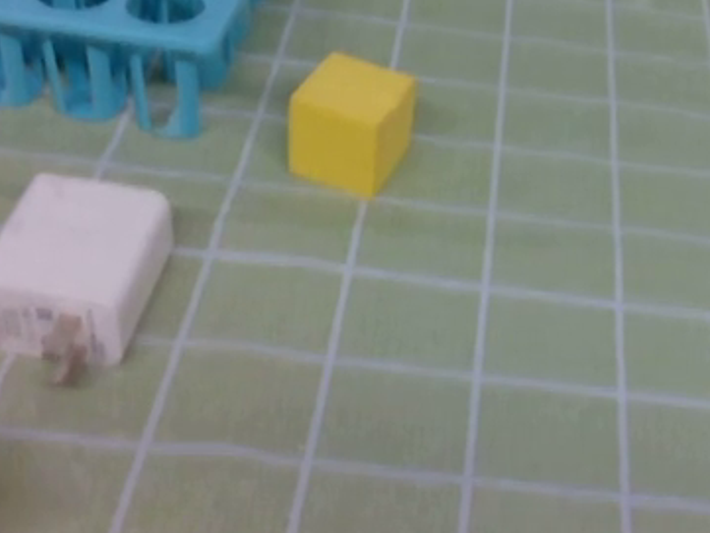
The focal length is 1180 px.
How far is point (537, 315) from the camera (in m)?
0.413
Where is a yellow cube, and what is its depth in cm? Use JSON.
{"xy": [349, 120], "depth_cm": 42.6}
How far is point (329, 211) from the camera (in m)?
0.439
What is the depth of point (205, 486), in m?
0.344
